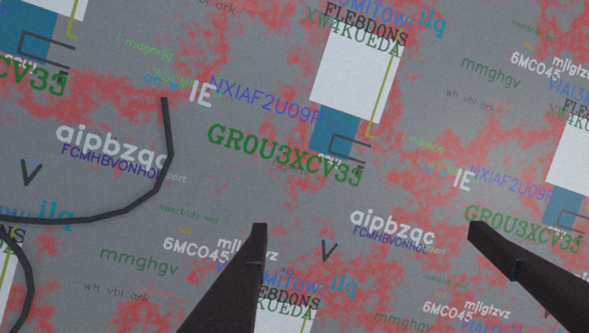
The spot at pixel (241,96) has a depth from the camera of 179 mm.
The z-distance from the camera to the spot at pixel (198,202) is 182 mm.
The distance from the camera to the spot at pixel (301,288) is 197 mm.
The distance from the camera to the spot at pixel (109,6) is 165 mm.
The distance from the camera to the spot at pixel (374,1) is 184 mm.
